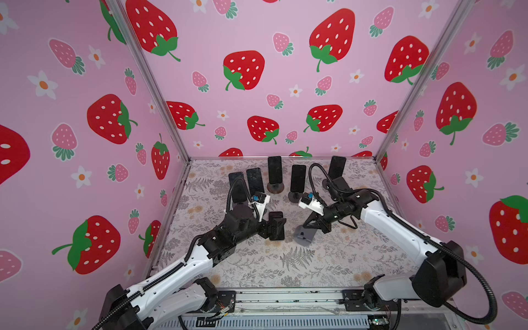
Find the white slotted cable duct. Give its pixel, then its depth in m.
(360, 322), 0.717 m
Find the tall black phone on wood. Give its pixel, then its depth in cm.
(275, 172), 100.8 cm
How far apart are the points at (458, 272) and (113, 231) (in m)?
0.98
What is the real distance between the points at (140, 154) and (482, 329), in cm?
138.2
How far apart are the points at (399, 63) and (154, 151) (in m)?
1.16
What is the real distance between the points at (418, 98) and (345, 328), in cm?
102.5
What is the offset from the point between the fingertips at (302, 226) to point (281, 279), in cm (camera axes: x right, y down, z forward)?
-7.8, 22.4, 4.3
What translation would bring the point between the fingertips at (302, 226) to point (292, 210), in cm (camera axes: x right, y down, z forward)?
-1.7, -2.0, 24.1
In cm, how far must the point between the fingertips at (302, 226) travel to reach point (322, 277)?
24.2
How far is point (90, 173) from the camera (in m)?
0.61
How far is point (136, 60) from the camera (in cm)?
80.6
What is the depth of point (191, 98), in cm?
96.8
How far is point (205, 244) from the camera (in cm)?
54.0
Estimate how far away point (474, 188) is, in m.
0.67
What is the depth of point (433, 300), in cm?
43.3
